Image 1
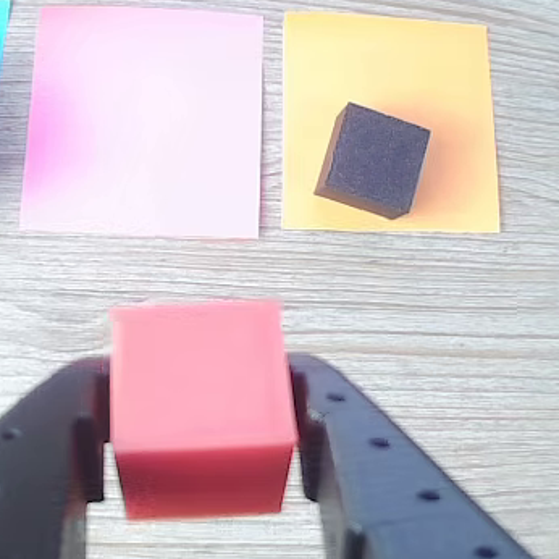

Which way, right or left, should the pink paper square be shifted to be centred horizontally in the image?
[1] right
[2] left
1
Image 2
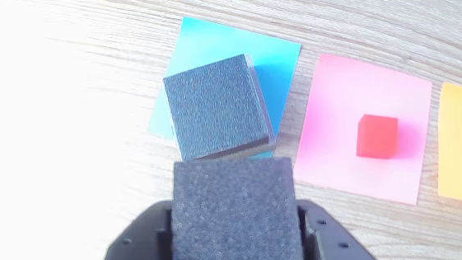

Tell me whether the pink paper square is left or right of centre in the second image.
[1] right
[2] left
1
